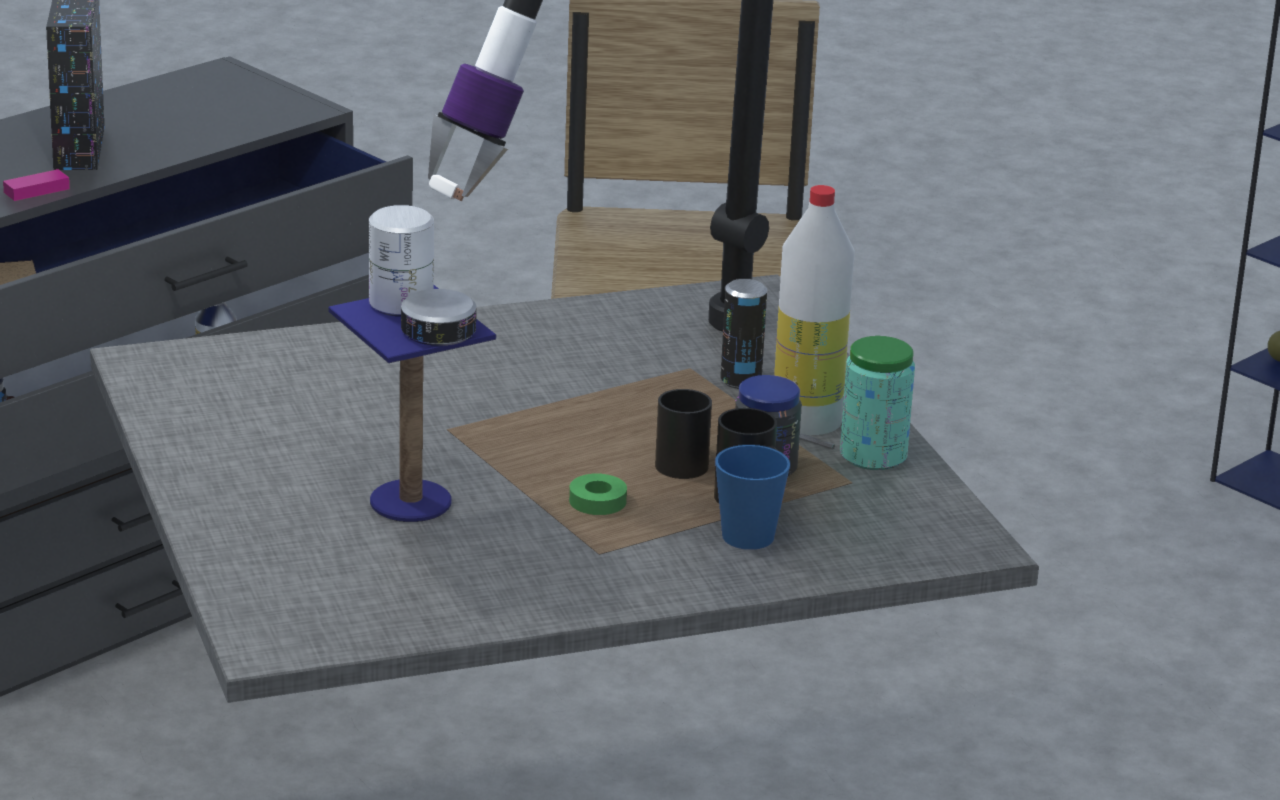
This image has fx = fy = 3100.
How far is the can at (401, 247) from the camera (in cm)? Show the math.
True size ≈ 11.2 cm
Opposite edges: (401, 205), (401, 303)
Size in pixels = 303 − 205 = 98 px
Distance = focal length × true size ÷ size in pixels = 3100 × 11.2 ÷ 98 = 354.3 cm
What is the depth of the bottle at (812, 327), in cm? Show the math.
True size ≈ 32.0 cm
Opposite edges: (806, 434), (822, 185)
Size in pixels = √((822 − 806)² + (434 − 185)²) = 250 px
Distance = focal length × true size ÷ size in pixels = 3100 × 32.0 ÷ 250 = 396.8 cm
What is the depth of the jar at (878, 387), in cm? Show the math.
True size ≈ 16.2 cm
Opposite edges: (872, 469), (882, 336)
Size in pixels = √((882 − 872)² + (469 − 336)²) = 133 px
Distance = focal length × true size ÷ size in pixels = 3100 × 16.2 ÷ 133 = 377.6 cm
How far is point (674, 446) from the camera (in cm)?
370.6
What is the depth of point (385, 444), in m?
3.776
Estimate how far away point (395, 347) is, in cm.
347.3
